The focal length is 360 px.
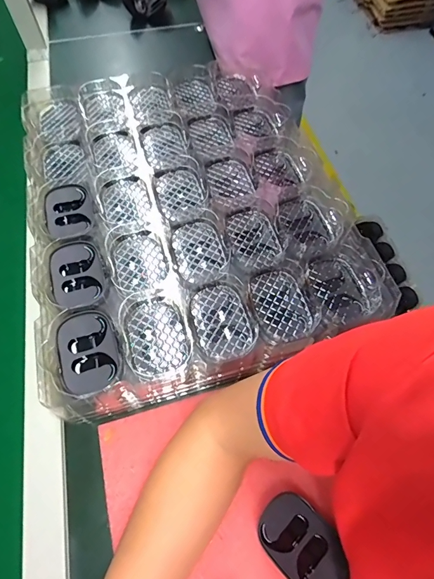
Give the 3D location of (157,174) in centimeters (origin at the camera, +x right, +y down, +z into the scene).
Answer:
(-8.6, -16.4, 51.1)

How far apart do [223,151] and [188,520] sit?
45.9cm

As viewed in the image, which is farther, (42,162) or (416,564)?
(42,162)

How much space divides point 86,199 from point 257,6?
1.445 feet

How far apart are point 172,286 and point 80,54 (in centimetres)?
64.1

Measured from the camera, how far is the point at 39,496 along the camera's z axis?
367 millimetres

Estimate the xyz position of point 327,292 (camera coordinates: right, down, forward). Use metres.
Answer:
(0.130, 0.004, 0.420)

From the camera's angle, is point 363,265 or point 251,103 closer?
point 363,265

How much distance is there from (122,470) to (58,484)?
68 mm

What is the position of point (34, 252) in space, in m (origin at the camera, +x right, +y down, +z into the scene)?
(-0.221, -0.044, 0.433)

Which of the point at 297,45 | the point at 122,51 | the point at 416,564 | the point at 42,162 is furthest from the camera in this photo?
the point at 122,51

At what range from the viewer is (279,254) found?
17.49 inches

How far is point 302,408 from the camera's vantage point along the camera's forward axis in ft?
0.826

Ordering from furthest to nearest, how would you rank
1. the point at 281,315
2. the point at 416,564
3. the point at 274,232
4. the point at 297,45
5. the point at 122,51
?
the point at 122,51
the point at 297,45
the point at 274,232
the point at 281,315
the point at 416,564

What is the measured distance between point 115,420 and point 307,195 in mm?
369

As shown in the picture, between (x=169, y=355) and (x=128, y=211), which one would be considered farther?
(x=128, y=211)

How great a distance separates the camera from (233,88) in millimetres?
606

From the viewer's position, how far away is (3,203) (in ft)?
2.021

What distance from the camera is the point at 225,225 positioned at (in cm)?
46.5

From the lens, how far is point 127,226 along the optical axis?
0.464m

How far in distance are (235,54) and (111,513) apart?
738 millimetres

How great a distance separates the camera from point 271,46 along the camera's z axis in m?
0.632

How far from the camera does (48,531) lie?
1.154 ft
